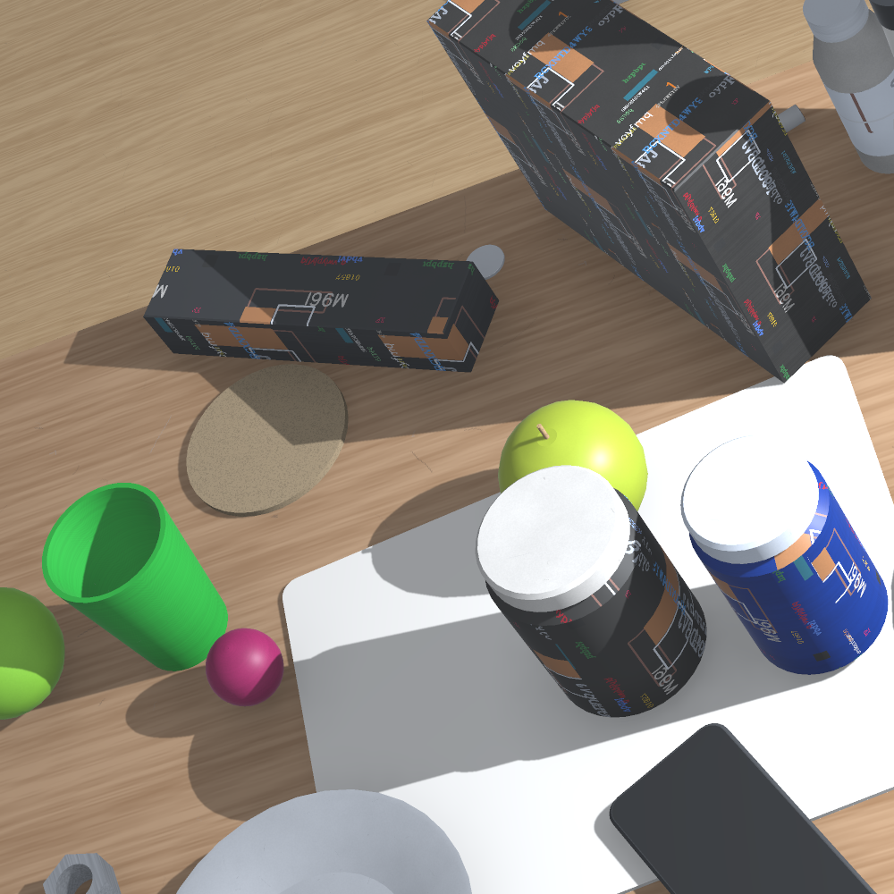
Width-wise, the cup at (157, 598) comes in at 0.06 m.
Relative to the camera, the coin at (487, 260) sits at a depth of 1.65 m.
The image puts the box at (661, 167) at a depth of 1.41 m.
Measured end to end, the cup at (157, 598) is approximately 0.11 m.
